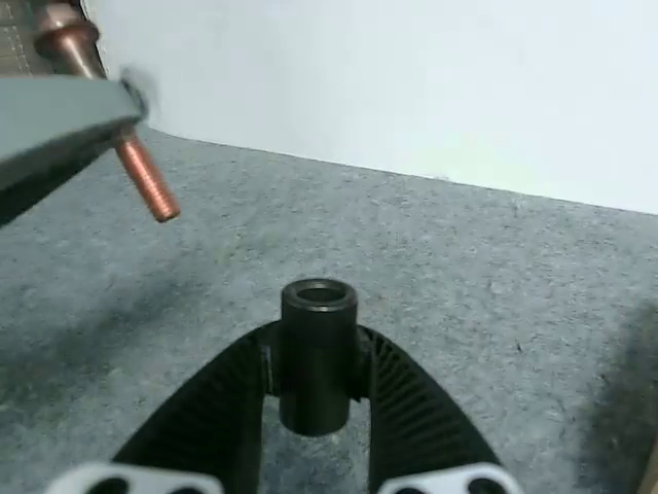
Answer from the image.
Query: Does the spot at pixel [132, 259] or the spot at pixel [417, 413] sit farther from the camera?
Result: spot at pixel [132, 259]
Query: Does the spot at pixel [210, 454] or the spot at pixel [7, 470] sit farther from the camera?
Result: spot at pixel [7, 470]
Query: Does the spot at pixel [64, 81] or the spot at pixel [114, 182] sit farther from the camera?
Result: spot at pixel [114, 182]
Query: The spot at pixel [199, 312] is less than 20cm from camera, true? True or false?
Result: false
Query: Give me the direct distance from the spot at pixel [417, 413] to the spot at pixel [199, 312]. (in cm) Round it. Just the number.
Result: 26
